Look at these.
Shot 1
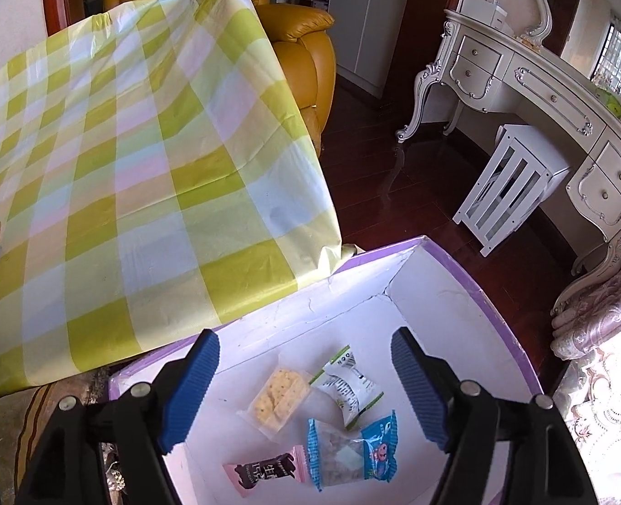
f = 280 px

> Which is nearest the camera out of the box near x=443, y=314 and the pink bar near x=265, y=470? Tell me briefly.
The pink bar, by the look of it.
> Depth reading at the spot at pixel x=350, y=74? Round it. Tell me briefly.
Somewhere near 178 cm.
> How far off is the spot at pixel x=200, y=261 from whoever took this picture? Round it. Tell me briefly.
Approximately 18 cm.
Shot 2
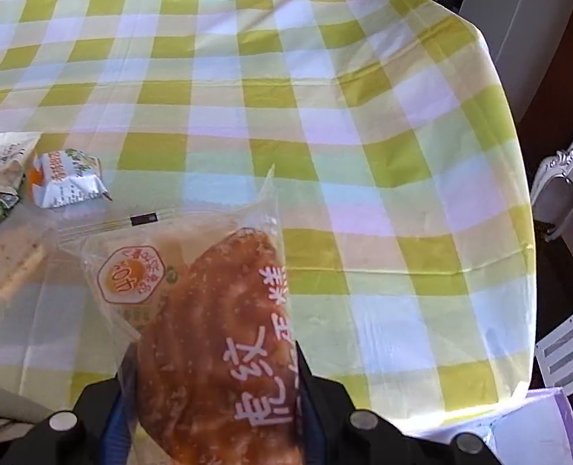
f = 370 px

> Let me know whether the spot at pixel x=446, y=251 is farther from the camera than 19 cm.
Yes
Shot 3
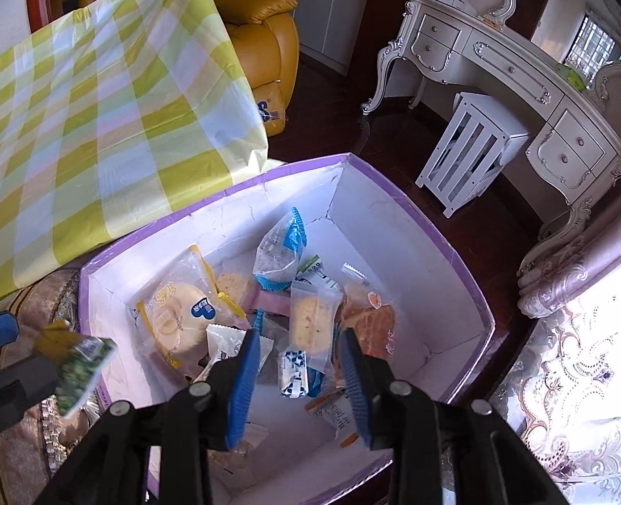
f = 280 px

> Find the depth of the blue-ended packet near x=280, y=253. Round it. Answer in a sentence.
It's 28 cm away.
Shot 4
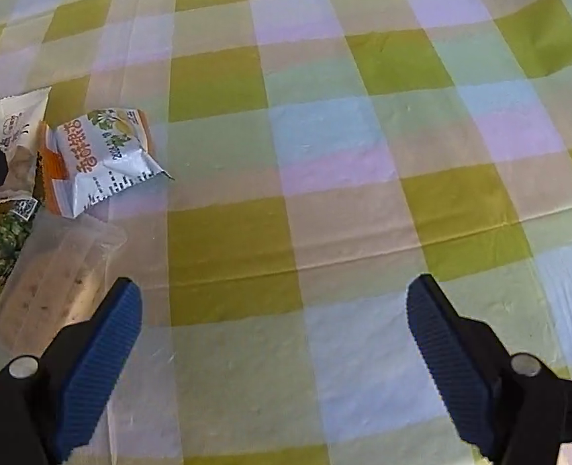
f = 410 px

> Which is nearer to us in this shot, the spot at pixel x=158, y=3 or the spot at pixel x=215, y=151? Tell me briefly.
Closer: the spot at pixel x=215, y=151
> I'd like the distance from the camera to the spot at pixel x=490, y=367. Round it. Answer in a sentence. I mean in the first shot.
That's 22 cm.
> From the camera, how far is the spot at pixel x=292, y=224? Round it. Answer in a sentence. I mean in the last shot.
Its depth is about 19 cm.
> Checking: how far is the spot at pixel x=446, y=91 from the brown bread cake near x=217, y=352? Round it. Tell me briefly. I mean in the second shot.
About 34 cm, straight-line.
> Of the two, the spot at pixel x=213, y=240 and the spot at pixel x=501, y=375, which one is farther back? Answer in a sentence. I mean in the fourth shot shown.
The spot at pixel x=213, y=240 is the farther one.
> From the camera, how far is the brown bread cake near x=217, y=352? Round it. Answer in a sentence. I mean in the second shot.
I'd estimate 9 cm.
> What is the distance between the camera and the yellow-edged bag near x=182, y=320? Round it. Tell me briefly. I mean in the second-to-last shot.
Roughly 23 cm from the viewpoint.
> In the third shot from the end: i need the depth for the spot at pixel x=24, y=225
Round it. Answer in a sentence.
That's 20 cm.
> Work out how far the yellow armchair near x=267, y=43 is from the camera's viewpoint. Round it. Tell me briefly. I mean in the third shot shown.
Around 80 cm.
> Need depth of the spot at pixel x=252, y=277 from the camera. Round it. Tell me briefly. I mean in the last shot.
Estimated at 18 cm.
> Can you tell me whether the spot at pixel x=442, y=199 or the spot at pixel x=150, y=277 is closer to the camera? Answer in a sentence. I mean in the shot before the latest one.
That's the spot at pixel x=150, y=277.
